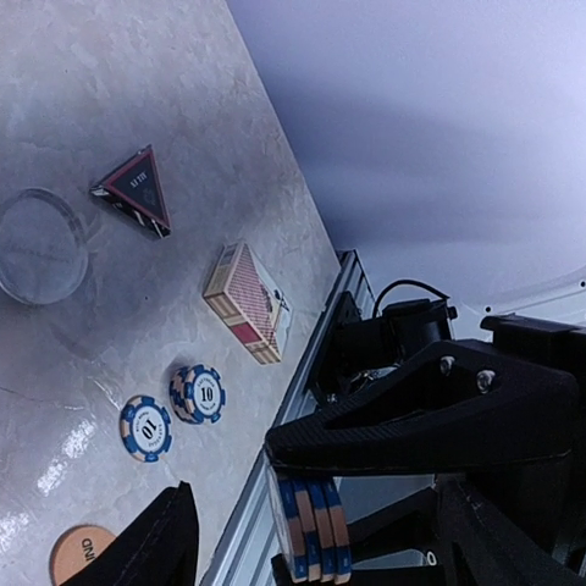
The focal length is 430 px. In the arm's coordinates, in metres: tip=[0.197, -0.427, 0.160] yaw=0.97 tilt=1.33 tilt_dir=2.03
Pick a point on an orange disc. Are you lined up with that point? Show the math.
Orange disc: at (79, 546)
Where the gripper would land if it went straight down: (318, 507)
Gap right in the image ≈ 0.036 m (measured in the arm's xy plane; from this camera angle, the point appears left of the landing spot)
Gap up in the image ≈ -0.023 m
Image right, in the arm's axes = (cos(yaw), sin(yaw)) = (cos(0.97), sin(0.97)) = (0.565, 0.825)
Image up, in the arm's axes = (-sin(yaw), cos(yaw)) = (-0.825, 0.565)
Move = gap right × image right + gap up × image up = 0.036 × (0.565, 0.825) + (-0.023) × (-0.825, 0.565) = (0.039, 0.017) m
Target = tip + move = (0.197, -0.427) + (0.039, 0.017) = (0.236, -0.410) m
Length of the move = √(0.039² + 0.017²) = 0.043 m
Lined up (within 0.02 m)? 0.043 ≥ 0.02, so no
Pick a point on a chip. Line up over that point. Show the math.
Chip: at (144, 421)
Where the gripper would land if it went straight down: (318, 507)
Gap right in the image ≈ 0.071 m (measured in the arm's xy plane; from this camera angle, the point appears left of the landing spot)
Gap up in the image ≈ 0.055 m
Image right, in the arm's axes = (cos(yaw), sin(yaw)) = (cos(0.97), sin(0.97)) = (0.565, 0.825)
Image up, in the arm's axes = (-sin(yaw), cos(yaw)) = (-0.825, 0.565)
Move = gap right × image right + gap up × image up = 0.071 × (0.565, 0.825) + 0.055 × (-0.825, 0.565) = (-0.005, 0.090) m
Target = tip + move = (0.197, -0.427) + (-0.005, 0.090) = (0.192, -0.337) m
Length of the move = √((-0.005)² + 0.090²) = 0.090 m
Lined up to begin with (within 0.02 m)? 0.090 ≥ 0.02, so no
